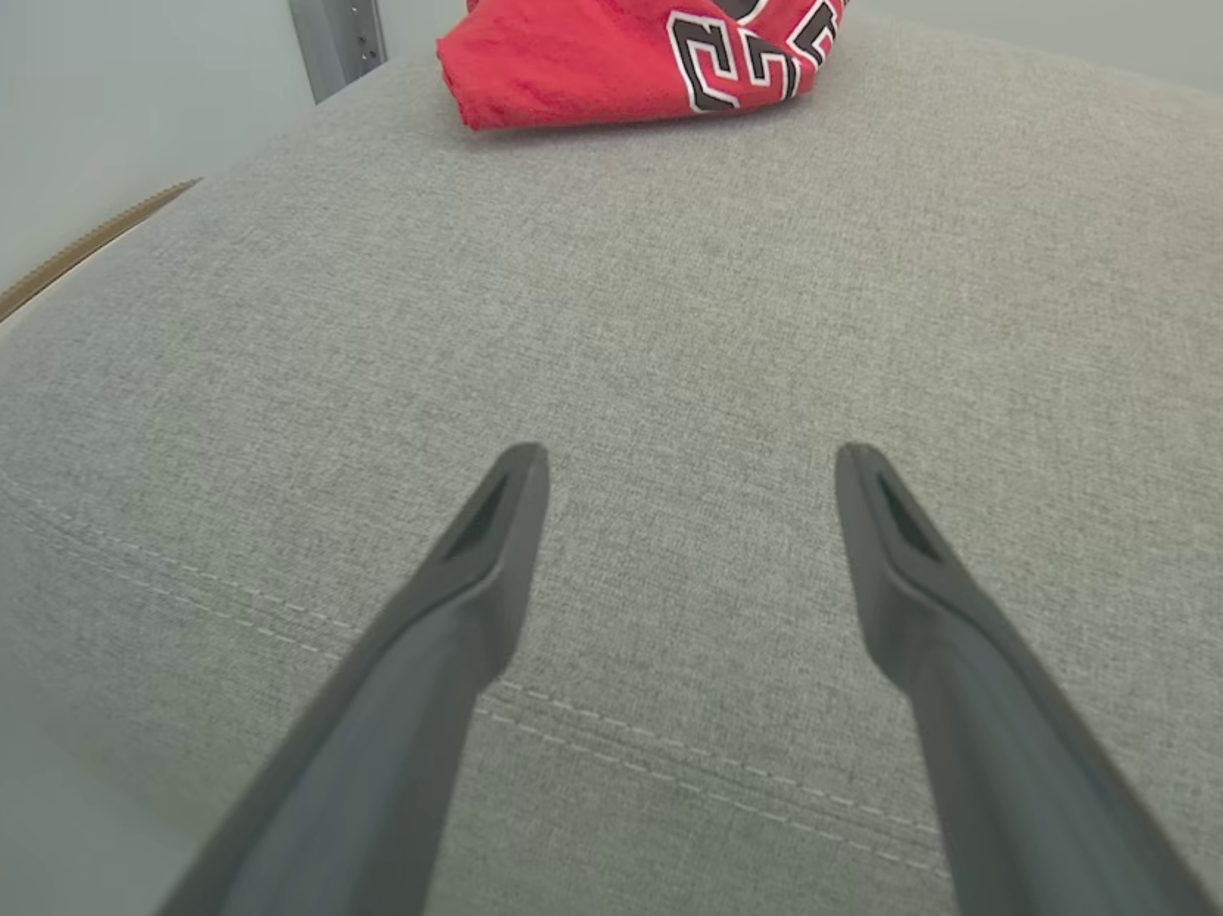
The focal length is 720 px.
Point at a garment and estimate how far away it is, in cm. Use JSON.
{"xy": [640, 18], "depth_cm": 27.9}
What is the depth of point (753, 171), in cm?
27.7
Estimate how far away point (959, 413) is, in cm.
20.6
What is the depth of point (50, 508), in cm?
19.0
